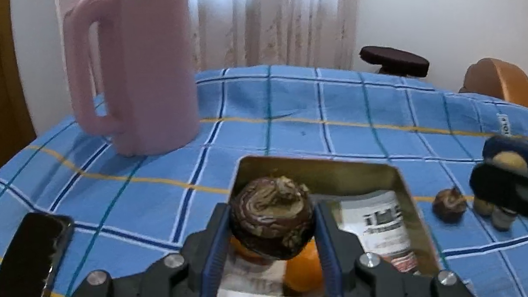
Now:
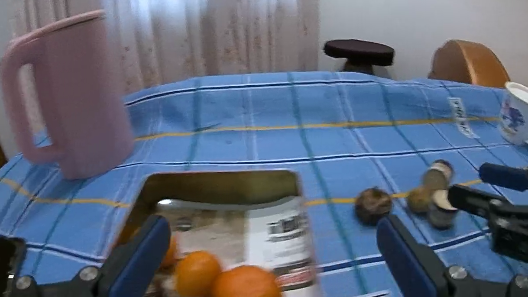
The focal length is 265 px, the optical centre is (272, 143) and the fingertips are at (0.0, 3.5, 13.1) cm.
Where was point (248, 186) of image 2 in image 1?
[341, 177]
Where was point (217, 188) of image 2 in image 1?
[309, 177]
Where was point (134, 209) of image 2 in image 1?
[232, 192]
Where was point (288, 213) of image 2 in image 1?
[381, 206]
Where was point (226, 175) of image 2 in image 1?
[323, 164]
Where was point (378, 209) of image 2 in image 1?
[457, 207]
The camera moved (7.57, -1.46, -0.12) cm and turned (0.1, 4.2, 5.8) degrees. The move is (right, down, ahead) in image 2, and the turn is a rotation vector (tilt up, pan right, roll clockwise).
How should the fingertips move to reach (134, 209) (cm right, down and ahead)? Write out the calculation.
In image 1: (232, 192)
Lens distortion: too large to triangulate
Depth ≈ 20.4 cm
Right of the camera ≈ -12.0 cm
Down from the camera ≈ 5.7 cm
From the fingertips = (right, down, depth) - fingertips = (-12.0, 5.7, 20.4) - (0.0, 3.5, 13.1) = (-12.0, 2.2, 7.3) cm
Would the fingertips close on that exact spot? no
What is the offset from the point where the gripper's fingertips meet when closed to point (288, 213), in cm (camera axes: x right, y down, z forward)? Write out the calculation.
In image 1: (381, 206)
Lens distortion: too large to triangulate
Depth ≈ 24.3 cm
Right of the camera ≈ 1.6 cm
Down from the camera ≈ 6.5 cm
From the fingertips = (right, down, depth) - fingertips = (1.6, 6.5, 24.3) - (0.0, 3.5, 13.1) = (1.6, 3.0, 11.2) cm
Would the fingertips close on that exact spot? no
